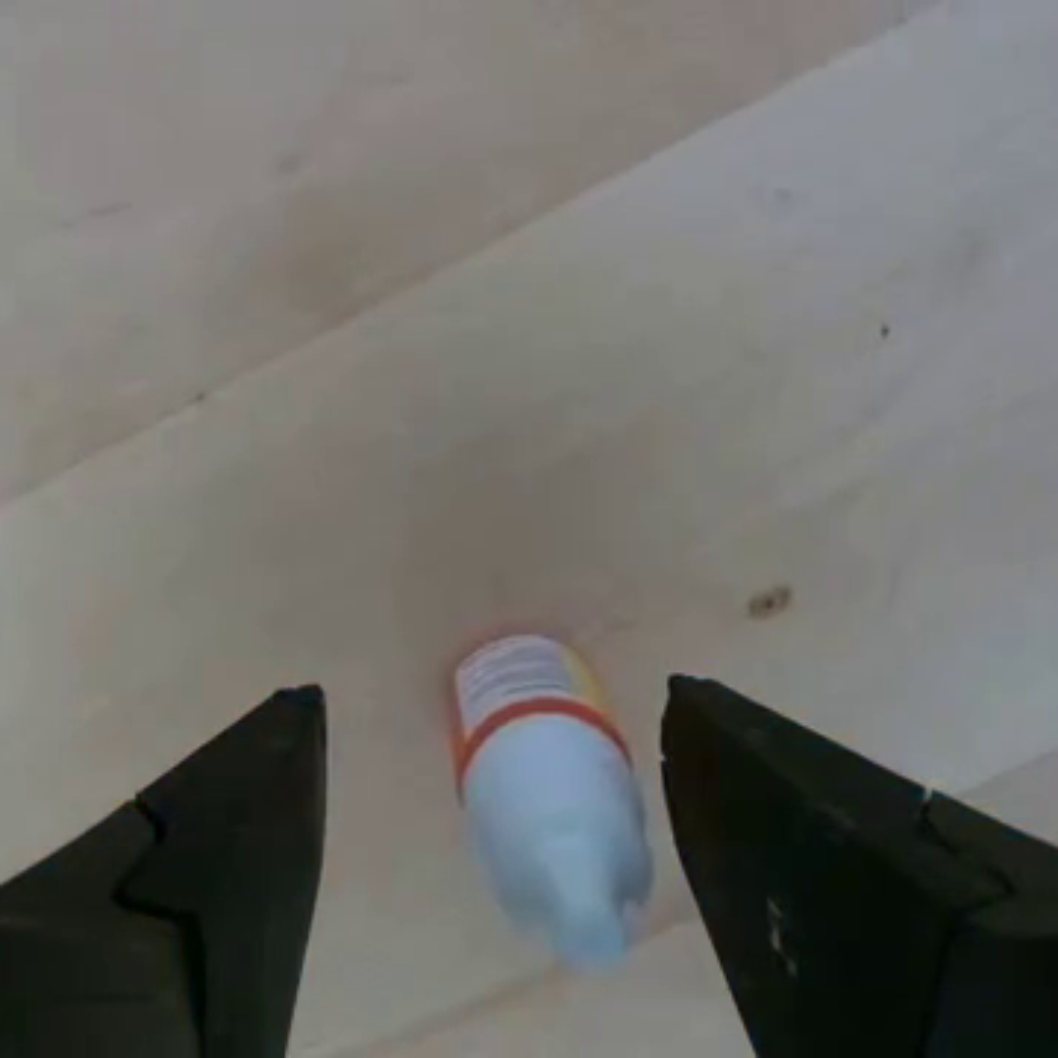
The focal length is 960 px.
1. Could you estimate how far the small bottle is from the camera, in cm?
About 9.3 centimeters.
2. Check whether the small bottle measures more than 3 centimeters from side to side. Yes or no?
No.
